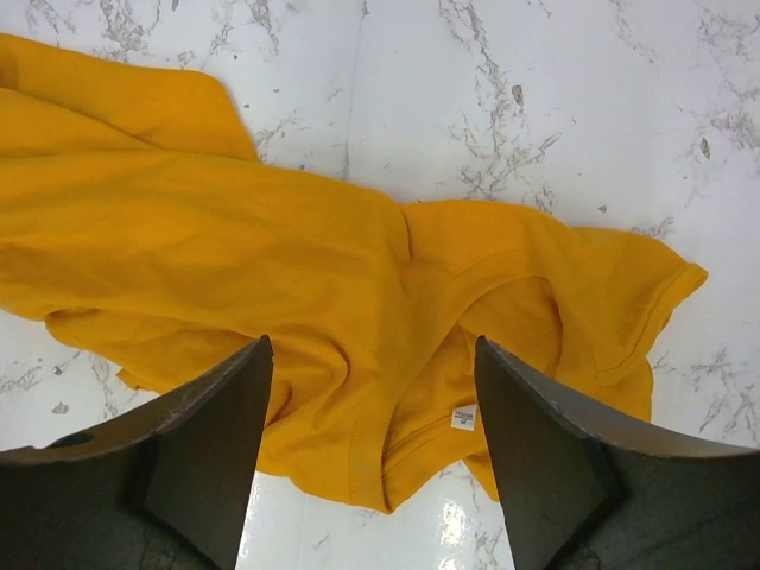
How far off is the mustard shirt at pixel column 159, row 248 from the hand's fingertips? about 18 centimeters
